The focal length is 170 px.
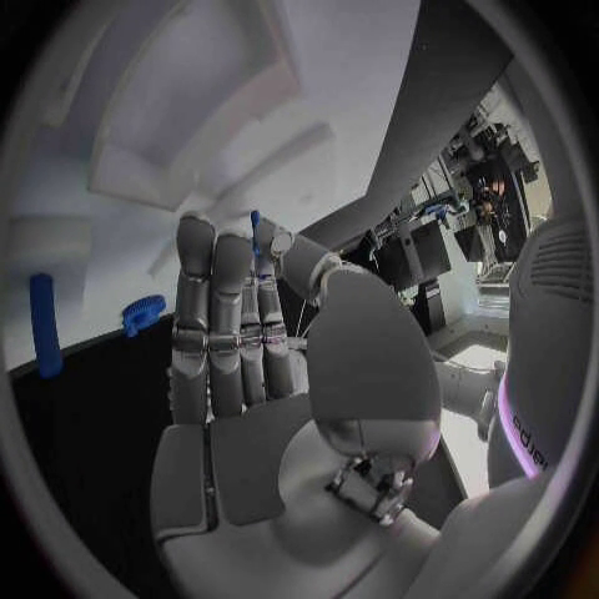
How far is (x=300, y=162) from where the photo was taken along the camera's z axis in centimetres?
9.9

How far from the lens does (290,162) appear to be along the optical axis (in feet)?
0.31

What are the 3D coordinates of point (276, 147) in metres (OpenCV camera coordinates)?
(-0.010, -0.067, 0.079)

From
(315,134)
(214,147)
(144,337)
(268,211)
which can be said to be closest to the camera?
(214,147)

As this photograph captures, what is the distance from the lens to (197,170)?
6.6 cm

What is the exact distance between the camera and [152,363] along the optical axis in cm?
52.8

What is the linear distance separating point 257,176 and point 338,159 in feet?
0.22

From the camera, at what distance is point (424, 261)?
0.96 meters

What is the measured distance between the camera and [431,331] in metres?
2.65

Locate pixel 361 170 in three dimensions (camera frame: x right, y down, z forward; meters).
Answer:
(0.068, -0.105, 0.145)

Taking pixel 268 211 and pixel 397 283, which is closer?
pixel 268 211

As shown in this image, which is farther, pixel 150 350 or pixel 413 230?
pixel 413 230

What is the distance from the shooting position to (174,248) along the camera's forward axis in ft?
0.38

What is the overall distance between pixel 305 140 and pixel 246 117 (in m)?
0.04

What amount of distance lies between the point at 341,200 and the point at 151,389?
798 millimetres

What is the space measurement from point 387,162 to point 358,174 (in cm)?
4.1

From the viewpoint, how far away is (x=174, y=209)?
0.250ft

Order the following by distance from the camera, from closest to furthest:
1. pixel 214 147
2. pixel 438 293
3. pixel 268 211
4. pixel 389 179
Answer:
pixel 214 147 < pixel 268 211 < pixel 389 179 < pixel 438 293

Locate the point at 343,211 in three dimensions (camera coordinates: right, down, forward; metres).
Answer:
(0.082, -0.117, 0.261)

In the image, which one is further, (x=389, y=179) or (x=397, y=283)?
(x=397, y=283)

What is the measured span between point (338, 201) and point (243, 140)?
6.59 inches

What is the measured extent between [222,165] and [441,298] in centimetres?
376.2

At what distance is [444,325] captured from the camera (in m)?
2.54
